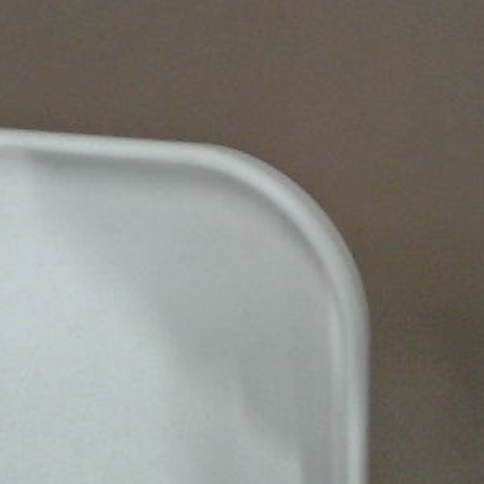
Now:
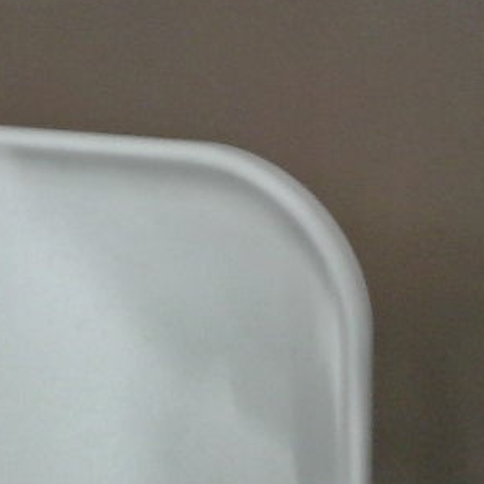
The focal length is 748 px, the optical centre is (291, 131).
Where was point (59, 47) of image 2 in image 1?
[24, 89]
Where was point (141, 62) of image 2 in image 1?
[86, 100]
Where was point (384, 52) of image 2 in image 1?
[265, 92]
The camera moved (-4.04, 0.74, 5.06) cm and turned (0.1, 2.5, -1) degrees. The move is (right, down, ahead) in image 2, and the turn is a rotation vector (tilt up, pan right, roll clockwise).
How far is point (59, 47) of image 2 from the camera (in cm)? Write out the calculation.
In image 1: (24, 89)
Lens distortion: small
Without the rotation = (24, 89) rotated by (-0.1, -2.5, 1) degrees = (-13, 85)
Parallax in x = -13 - 59 = -72 px
Pixels from centre = -13 - 291 = -304 px
Depth = (focal length * move right - pixels from centre * move ahead) / parallax = (748 * (-4.04) - (-304) * 5.06) / (-72) = (-3021.92 - (-1538.24)) / (-72) = -1483.68 / (-72) = 20.6 cm
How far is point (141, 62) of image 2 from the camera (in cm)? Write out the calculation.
In image 1: (86, 100)
Lens distortion: small
Without the rotation = (86, 100) rotated by (-0.1, -2.5, 1) degrees = (51, 97)
Parallax in x = 51 - 141 = -90 px
Pixels from centre = 51 - 291 = -240 px
Depth = (focal length * move right - pixels from centre * move ahead) / parallax = (748 * (-4.04) - (-240) * 5.06) / (-90) = (-3021.92 - (-1214.4)) / (-90) = -1807.52 / (-90) = 20.1 cm
